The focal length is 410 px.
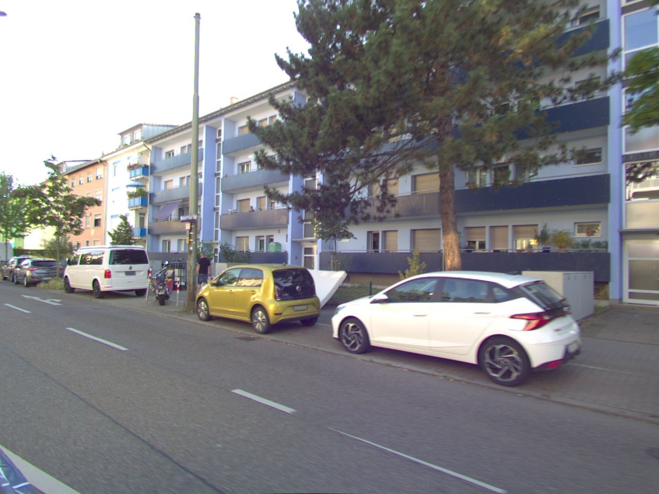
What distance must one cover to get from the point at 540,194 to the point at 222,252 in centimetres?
2173

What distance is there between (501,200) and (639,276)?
538 centimetres

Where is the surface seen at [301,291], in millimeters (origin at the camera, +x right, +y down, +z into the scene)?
(-636, 977, 9201)

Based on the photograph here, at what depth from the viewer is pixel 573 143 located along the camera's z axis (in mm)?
16731

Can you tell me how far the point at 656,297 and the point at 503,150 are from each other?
408 inches

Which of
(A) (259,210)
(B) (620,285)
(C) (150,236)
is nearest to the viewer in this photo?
(B) (620,285)

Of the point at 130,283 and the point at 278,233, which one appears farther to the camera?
the point at 278,233

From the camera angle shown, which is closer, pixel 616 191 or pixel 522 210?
pixel 616 191

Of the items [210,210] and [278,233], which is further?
[210,210]

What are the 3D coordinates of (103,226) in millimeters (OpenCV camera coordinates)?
(-25429, -2278, 45203)

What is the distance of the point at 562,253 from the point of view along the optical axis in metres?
16.4

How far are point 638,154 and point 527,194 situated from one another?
3.76 meters

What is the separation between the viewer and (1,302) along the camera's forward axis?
1369 cm

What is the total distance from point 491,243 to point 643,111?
48.4ft

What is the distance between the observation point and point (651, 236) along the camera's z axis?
14.9m

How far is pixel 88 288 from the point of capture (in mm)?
15896

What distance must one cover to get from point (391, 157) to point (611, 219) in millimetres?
9785

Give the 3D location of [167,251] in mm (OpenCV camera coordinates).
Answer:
(-15532, 399, 38569)

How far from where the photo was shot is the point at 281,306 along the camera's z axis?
8685 millimetres

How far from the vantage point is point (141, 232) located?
125ft

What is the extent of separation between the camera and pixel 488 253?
18.7 meters

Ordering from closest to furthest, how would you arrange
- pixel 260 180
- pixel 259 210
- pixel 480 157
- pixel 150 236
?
pixel 480 157 → pixel 260 180 → pixel 259 210 → pixel 150 236

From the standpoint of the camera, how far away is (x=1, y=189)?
28037 mm
